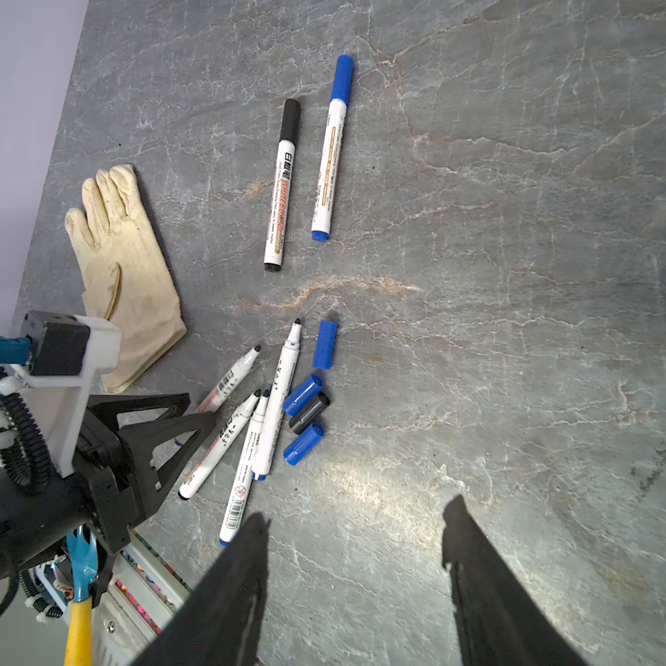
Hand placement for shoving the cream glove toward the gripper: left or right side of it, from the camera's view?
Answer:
left
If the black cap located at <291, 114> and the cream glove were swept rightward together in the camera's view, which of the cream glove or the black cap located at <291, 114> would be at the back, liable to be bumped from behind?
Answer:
the cream glove
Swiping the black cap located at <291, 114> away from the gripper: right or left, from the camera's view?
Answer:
left
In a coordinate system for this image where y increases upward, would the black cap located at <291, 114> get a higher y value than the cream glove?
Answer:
yes
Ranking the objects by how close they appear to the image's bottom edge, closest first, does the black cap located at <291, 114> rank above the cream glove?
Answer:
no
